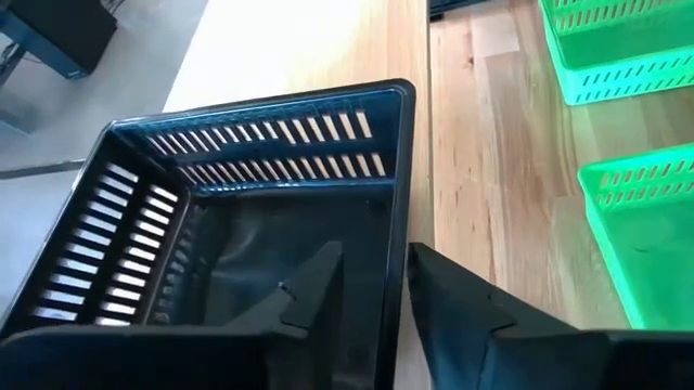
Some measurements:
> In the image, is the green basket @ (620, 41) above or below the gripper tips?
The green basket @ (620, 41) appears above the gripper tips in the image.
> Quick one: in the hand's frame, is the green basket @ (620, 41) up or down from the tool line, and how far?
The gripper should go 8.2 cm up.
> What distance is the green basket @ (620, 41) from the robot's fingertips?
Looks like 36.3 cm.
